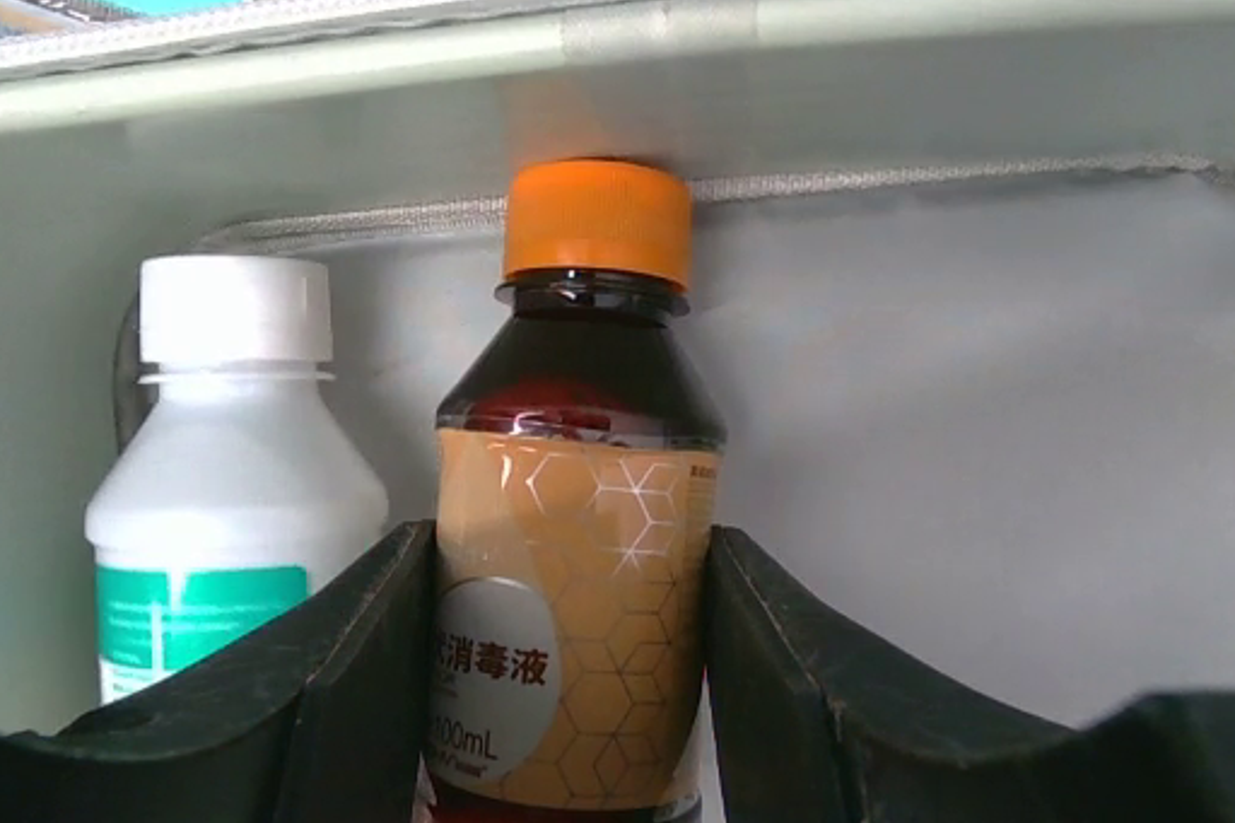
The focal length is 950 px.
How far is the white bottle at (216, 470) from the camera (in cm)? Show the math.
Actual size ≈ 3.7 cm
Edge pixels: (105, 482), (359, 456)
Size in pixels = √((359 - 105)² + (482 - 456)²) = 255 px
Depth = focal length × actual size / size in pixels = 950 × 3.7 / 255 = 13.8 cm
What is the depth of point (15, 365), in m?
0.145
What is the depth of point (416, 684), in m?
0.127
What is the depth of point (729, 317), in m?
0.163
